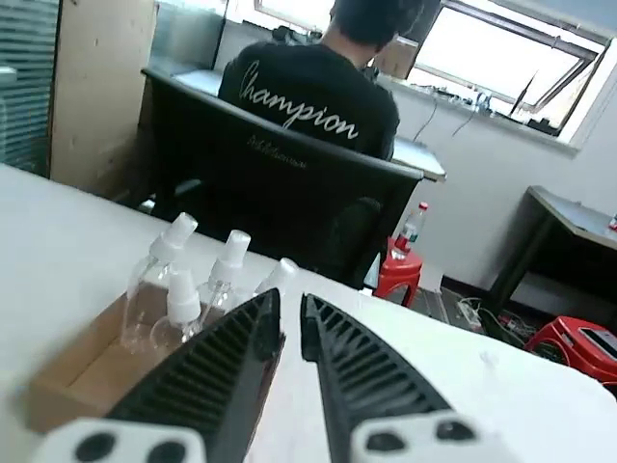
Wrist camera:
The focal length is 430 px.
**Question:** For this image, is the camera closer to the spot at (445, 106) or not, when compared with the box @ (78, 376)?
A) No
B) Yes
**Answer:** A) No

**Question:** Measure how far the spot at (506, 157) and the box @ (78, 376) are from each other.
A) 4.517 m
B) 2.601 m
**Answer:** B) 2.601 m

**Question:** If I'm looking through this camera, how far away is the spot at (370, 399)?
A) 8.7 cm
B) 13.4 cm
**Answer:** A) 8.7 cm

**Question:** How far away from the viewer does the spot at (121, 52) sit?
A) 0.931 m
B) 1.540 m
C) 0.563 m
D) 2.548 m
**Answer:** B) 1.540 m

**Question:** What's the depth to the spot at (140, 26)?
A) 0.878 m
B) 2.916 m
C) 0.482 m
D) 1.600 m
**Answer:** D) 1.600 m

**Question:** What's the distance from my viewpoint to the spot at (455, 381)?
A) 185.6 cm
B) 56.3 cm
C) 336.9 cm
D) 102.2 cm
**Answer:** B) 56.3 cm

